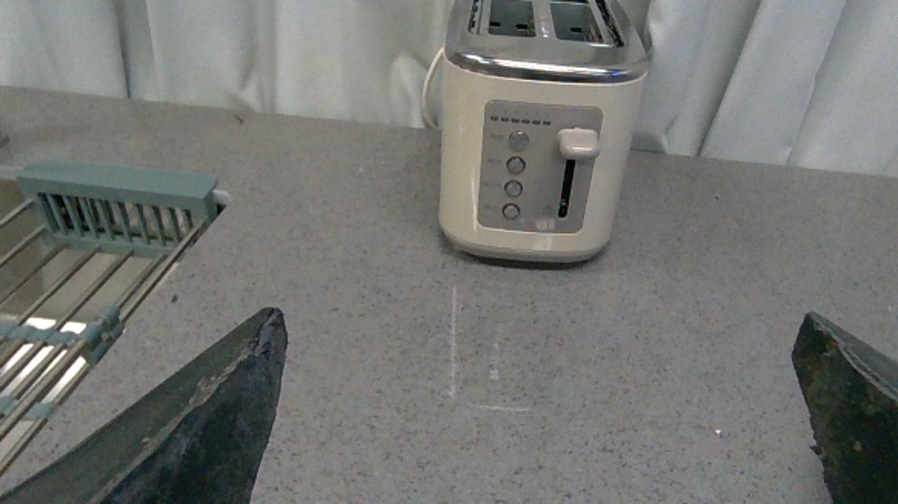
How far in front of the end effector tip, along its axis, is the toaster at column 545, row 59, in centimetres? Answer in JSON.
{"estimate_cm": 34.3}

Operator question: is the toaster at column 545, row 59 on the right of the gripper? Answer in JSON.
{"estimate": true}

